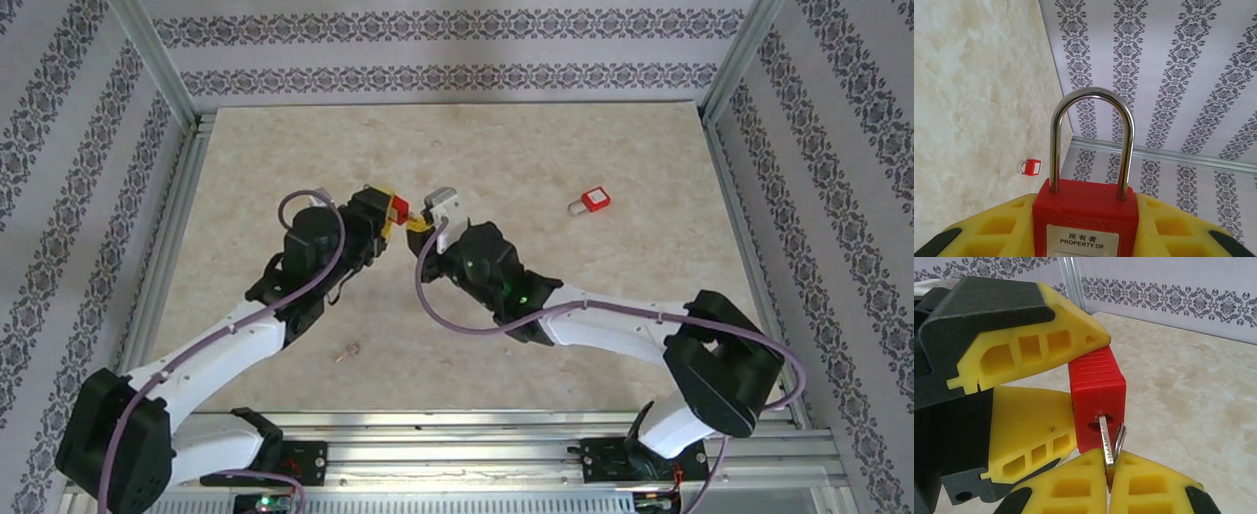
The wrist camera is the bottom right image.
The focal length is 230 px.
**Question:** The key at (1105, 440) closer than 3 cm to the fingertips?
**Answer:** yes

